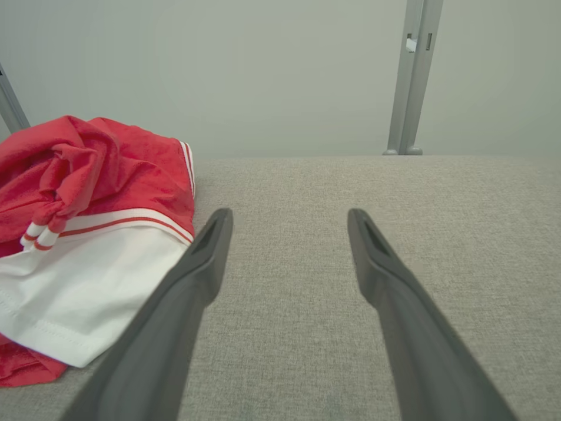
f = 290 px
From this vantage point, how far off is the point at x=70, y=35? roughly 63.5 centimetres
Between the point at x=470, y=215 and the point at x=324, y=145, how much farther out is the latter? roughly 45.9 centimetres
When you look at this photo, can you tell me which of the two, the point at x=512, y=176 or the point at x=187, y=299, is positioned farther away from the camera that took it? the point at x=512, y=176
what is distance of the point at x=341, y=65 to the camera roughly 63.1 centimetres
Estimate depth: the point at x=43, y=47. roughly 65.5 centimetres
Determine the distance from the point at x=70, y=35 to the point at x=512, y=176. roughly 90.5 centimetres
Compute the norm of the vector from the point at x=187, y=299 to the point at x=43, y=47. roughly 90.1 centimetres
